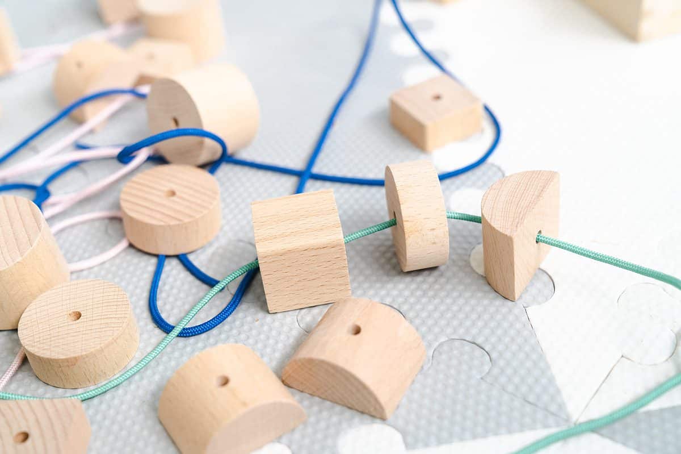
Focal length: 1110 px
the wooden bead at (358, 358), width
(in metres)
About 0.029 metres.
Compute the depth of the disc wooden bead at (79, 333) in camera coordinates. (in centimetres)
About 28.7 centimetres.
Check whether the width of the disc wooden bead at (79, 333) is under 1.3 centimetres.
No.
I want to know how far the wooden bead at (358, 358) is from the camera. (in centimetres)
About 27.2 centimetres.
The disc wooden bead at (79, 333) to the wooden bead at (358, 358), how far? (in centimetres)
About 7.4 centimetres.
